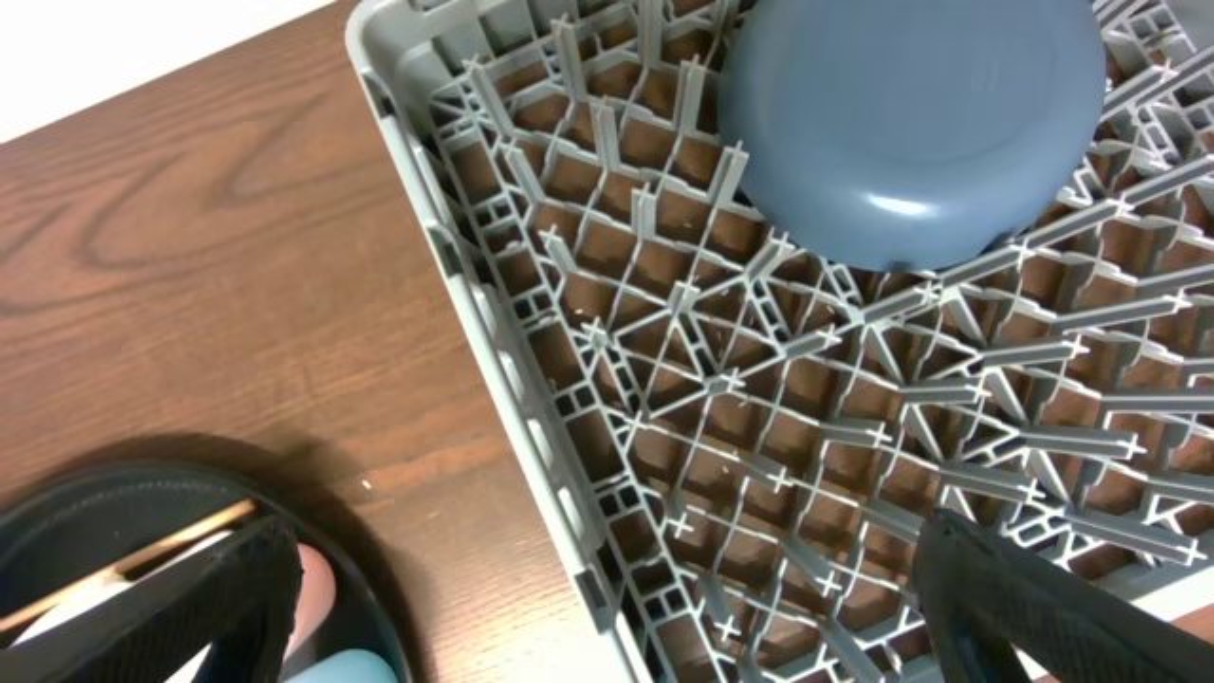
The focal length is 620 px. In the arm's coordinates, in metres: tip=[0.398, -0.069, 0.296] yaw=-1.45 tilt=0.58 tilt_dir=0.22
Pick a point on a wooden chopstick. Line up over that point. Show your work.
Wooden chopstick: pixel (213, 522)
Where the gripper would land: (634, 462)
Offset right in the image ≈ -0.272 m
Offset up in the image ≈ -0.042 m
Image right, in the arm's axes = (cos(yaw), sin(yaw)) = (cos(-1.45), sin(-1.45)) = (0.121, -0.993)
Image up, in the arm's axes = (-sin(yaw), cos(yaw)) = (0.993, 0.121)
Move = offset right × image right + offset up × image up = -0.272 × (0.121, -0.993) + (-0.042) × (0.993, 0.121) = (-0.075, 0.265) m
New position = tip + move = (0.398, -0.069) + (-0.075, 0.265) = (0.323, 0.196) m
Length of the move = √((-0.075)² + 0.265²) = 0.275 m
Already lined up (within 0.02 m)? 0.275 ≥ 0.02, so no
